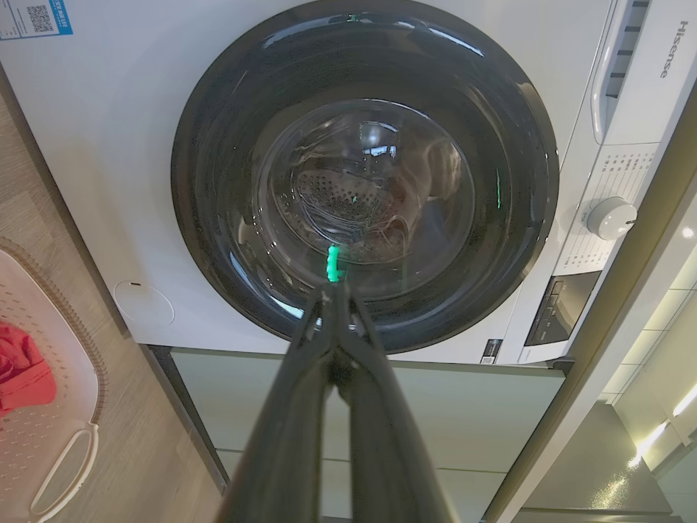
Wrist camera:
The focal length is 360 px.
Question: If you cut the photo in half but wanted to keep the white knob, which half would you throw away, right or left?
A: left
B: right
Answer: A: left

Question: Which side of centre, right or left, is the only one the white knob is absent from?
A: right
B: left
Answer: B: left

